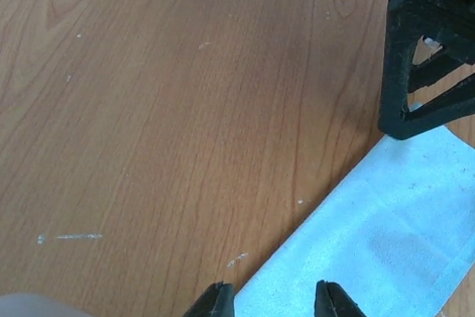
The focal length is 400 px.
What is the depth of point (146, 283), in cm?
18.2
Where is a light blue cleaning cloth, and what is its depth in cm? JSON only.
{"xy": [402, 228], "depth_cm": 18.4}
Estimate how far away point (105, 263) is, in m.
0.188
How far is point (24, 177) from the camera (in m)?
0.213
